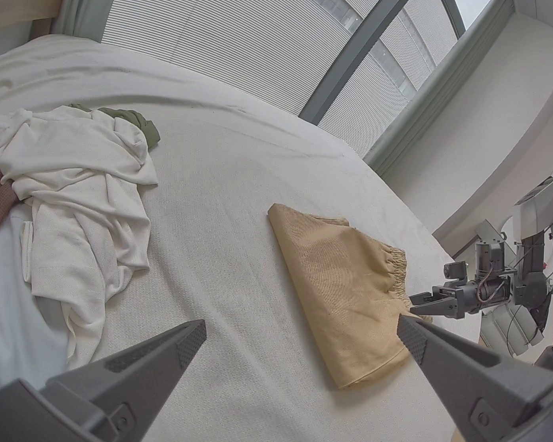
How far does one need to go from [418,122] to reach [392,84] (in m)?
0.477

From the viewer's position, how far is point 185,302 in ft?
0.585

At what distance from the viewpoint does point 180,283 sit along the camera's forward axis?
7.37 inches

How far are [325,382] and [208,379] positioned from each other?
0.120 metres

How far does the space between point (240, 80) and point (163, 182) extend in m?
1.114

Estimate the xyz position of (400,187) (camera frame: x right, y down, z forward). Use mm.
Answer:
(1219, -333, 1802)

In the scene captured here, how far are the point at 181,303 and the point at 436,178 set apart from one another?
211.6cm

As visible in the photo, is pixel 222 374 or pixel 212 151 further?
pixel 212 151

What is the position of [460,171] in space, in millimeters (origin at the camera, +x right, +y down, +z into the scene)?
(1620, -448, 1368)

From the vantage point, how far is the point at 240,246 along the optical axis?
0.854 feet

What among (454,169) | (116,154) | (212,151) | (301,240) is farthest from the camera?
(454,169)

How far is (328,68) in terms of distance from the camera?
117.5cm

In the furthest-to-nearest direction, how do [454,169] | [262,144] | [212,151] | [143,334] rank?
[454,169], [262,144], [212,151], [143,334]

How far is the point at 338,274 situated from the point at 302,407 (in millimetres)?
159

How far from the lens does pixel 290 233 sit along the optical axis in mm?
279

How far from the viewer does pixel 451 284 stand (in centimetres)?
28.8

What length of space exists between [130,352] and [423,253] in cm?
79.6

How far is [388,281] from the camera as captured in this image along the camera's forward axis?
31.2cm

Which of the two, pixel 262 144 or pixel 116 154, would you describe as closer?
pixel 116 154

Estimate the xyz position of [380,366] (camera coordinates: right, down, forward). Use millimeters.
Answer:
(103, 151, 167)

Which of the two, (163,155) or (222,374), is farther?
(163,155)

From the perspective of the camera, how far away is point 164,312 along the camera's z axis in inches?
6.36

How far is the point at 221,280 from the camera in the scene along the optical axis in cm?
21.5
